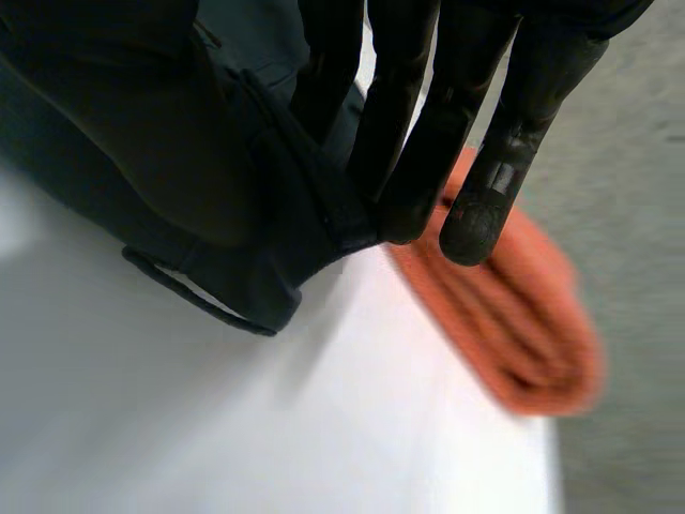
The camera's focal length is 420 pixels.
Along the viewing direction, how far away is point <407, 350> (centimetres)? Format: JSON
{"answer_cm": 25.9}
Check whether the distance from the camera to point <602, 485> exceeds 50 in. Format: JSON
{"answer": false}
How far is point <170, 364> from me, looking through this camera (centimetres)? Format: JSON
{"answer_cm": 15.5}
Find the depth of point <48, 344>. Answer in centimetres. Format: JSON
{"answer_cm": 13.2}
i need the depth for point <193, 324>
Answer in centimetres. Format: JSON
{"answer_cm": 17.0}
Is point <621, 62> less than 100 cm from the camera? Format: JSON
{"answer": true}
